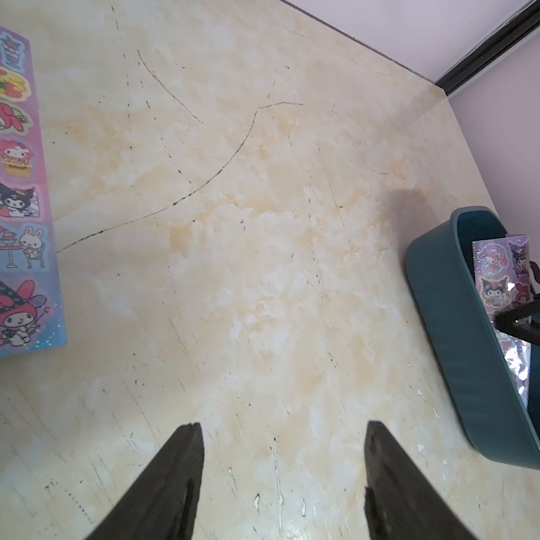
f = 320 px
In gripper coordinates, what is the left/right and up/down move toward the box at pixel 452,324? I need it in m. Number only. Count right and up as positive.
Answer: 0.168, -0.097
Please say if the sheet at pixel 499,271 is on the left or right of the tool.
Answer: right
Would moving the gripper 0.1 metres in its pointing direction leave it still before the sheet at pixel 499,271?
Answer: Yes.
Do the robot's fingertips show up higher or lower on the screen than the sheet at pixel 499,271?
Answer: Lower.
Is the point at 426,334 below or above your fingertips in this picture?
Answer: Above.
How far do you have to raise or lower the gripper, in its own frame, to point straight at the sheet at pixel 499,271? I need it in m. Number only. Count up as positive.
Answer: -0.064
